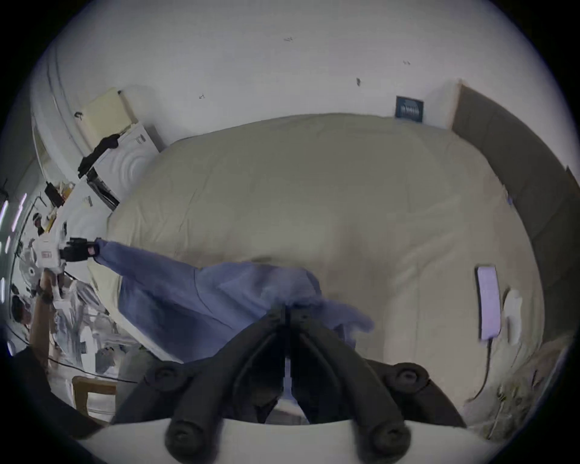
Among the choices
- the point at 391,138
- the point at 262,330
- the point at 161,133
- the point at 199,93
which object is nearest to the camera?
the point at 262,330

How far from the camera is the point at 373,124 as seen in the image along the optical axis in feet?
2.053

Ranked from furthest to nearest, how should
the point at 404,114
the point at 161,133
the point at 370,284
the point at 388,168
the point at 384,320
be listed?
the point at 161,133 > the point at 404,114 > the point at 388,168 > the point at 370,284 > the point at 384,320

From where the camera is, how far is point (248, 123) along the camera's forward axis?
0.943 meters

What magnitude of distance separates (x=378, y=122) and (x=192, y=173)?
2.866 feet

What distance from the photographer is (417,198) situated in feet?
1.140

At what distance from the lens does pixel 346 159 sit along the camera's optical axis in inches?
18.83

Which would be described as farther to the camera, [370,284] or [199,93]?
[199,93]

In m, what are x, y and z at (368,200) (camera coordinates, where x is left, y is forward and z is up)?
(-0.186, 0.375, 0.076)

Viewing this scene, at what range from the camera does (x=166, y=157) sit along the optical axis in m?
0.873

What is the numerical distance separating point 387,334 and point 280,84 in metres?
1.129

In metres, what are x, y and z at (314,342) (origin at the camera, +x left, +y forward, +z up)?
(-0.011, 0.068, -0.050)

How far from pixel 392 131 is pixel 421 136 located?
14.0cm

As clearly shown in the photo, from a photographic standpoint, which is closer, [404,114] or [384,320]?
[384,320]

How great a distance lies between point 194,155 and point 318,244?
815mm

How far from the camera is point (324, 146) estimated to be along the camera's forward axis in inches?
21.63

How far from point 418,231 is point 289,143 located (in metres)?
0.527

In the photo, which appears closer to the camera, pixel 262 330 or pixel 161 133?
pixel 262 330

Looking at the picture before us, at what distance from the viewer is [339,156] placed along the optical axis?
49.5 cm

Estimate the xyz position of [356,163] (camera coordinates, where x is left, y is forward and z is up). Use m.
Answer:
(-0.196, 0.462, 0.206)

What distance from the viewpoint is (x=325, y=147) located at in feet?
1.776

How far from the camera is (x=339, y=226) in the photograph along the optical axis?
0.352 metres

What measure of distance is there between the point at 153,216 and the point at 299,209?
55.2cm
